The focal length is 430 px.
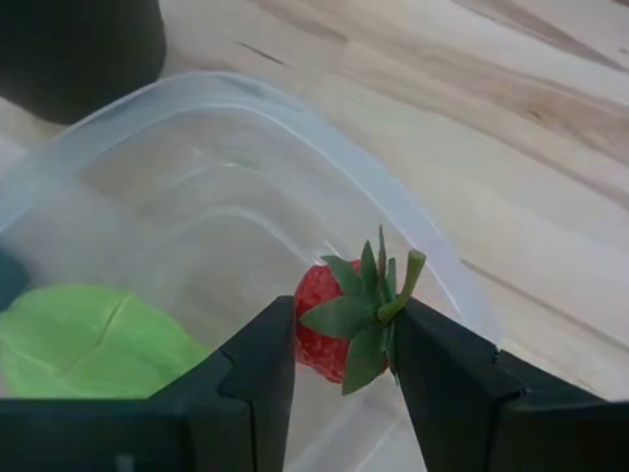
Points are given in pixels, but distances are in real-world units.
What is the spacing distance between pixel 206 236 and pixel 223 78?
84 millimetres

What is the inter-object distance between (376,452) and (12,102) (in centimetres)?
21.8

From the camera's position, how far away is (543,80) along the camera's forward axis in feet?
0.701

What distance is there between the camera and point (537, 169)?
0.200 metres

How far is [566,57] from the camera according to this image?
0.218 m

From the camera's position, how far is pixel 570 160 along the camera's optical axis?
201mm

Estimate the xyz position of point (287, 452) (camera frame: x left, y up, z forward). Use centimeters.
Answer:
(1.0, -8.3, 16.3)

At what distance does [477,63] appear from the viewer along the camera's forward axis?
217 mm

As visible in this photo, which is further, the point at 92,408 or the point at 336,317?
the point at 336,317

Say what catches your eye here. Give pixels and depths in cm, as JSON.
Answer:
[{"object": "small red strawberry", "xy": [329, 329], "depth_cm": 10.1}]

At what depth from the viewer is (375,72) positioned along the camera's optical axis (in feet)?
0.707

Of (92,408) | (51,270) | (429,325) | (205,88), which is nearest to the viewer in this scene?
(92,408)

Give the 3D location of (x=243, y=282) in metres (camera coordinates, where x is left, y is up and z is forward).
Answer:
(0.031, -0.020, 0.182)

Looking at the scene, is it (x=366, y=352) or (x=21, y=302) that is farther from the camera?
(x=21, y=302)

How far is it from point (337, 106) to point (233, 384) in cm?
17.2

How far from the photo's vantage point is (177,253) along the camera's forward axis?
0.610ft

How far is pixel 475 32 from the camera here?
0.222 m

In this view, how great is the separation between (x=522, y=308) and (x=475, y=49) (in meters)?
0.132
